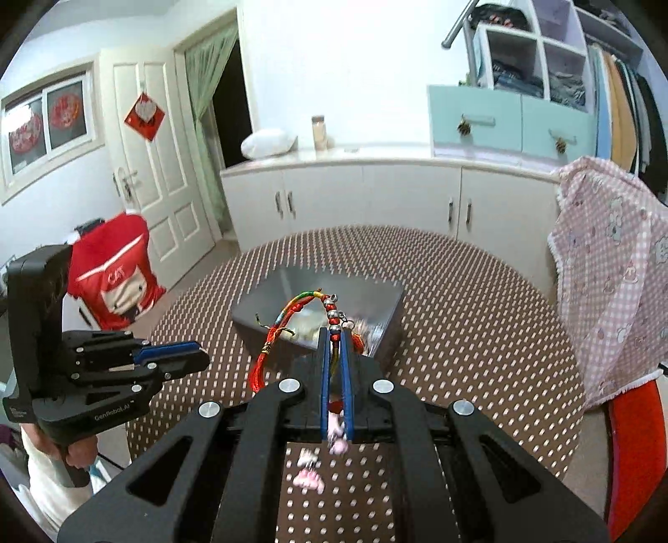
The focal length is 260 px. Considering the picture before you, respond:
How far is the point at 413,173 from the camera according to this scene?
0.849m

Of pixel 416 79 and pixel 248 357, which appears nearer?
pixel 248 357

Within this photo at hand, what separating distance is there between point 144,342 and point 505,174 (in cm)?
100.2

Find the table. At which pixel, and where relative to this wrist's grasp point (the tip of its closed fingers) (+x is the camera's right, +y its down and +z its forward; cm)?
(480, 318), offset (17.0, 1.7, 13.4)

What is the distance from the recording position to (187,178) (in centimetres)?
182.5

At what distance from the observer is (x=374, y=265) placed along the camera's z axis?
0.386 m

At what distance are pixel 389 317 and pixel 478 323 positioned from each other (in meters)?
0.136

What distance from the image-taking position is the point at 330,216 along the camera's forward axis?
108.5 centimetres

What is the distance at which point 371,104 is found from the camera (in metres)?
1.155

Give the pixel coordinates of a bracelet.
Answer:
(291, 310)

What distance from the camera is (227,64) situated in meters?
1.482

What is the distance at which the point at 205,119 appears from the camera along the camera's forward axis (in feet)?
6.136

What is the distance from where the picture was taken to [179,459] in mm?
45

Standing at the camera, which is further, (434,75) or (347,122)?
(347,122)

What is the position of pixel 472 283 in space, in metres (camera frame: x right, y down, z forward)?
(0.189, 0.015, 0.316)

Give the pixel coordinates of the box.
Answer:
(388, 300)

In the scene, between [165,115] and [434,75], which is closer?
[434,75]

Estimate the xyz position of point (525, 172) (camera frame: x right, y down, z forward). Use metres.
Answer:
(0.668, -0.347, 0.665)

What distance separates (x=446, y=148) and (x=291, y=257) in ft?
2.549

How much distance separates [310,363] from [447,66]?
1.427m
